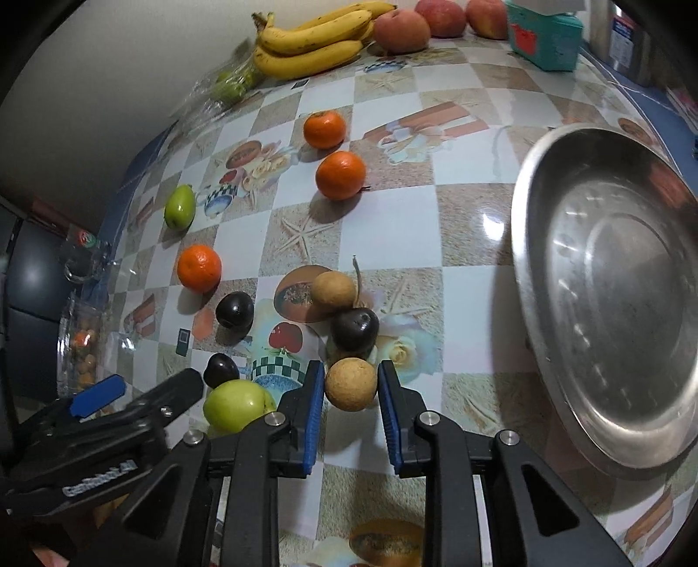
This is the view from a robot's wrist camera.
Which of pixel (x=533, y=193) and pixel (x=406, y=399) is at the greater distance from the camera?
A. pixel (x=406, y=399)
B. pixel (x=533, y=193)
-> B. pixel (x=533, y=193)
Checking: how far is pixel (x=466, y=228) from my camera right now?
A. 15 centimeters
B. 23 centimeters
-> A. 15 centimeters
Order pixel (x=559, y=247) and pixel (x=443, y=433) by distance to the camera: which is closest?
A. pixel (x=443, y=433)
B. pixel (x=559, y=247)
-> A. pixel (x=443, y=433)
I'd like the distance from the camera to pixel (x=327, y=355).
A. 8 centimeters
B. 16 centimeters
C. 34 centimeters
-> B. 16 centimeters
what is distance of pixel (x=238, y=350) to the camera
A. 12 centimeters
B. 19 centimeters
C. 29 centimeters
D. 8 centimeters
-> B. 19 centimeters
